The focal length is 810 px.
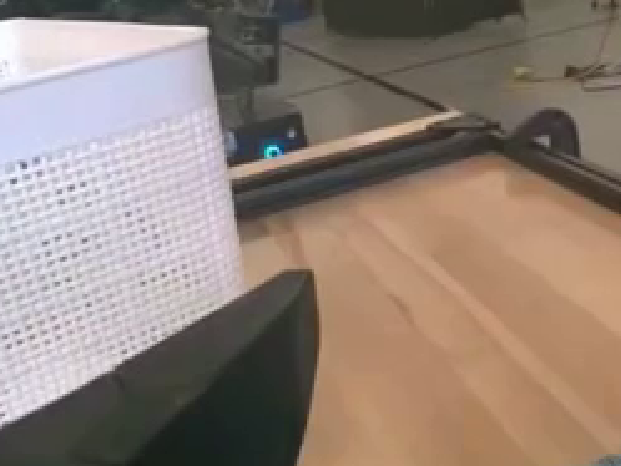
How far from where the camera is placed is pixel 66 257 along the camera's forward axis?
0.282 meters

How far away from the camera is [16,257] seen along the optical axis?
27.6 cm

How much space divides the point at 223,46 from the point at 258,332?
1.685ft

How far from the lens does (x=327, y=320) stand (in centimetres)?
55.4

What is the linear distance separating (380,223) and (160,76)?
0.439 metres

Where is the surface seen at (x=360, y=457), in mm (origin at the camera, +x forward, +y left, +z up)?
(409, -26, -110)

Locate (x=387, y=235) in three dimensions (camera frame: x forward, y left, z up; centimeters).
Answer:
(66.5, -6.5, -0.2)

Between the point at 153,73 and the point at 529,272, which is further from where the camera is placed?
the point at 529,272

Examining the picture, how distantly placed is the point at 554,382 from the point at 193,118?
250 mm

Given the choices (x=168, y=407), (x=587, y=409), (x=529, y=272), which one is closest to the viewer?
(x=168, y=407)

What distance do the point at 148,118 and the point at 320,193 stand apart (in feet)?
1.716

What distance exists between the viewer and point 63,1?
2.090 ft

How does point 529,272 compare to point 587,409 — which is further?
point 529,272

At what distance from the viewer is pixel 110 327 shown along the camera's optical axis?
0.295m

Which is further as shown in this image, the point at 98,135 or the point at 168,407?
the point at 98,135

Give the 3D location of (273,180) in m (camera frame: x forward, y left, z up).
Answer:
(0.818, 0.033, 0.052)

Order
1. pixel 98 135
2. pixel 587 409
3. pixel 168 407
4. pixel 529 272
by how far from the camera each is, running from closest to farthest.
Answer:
pixel 168 407, pixel 98 135, pixel 587 409, pixel 529 272

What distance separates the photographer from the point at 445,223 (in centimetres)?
66.5

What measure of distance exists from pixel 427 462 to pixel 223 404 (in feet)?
1.080

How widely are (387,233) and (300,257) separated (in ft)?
0.242

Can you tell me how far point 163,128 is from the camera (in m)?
0.280

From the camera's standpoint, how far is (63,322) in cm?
28.8

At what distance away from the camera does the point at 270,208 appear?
0.790 m
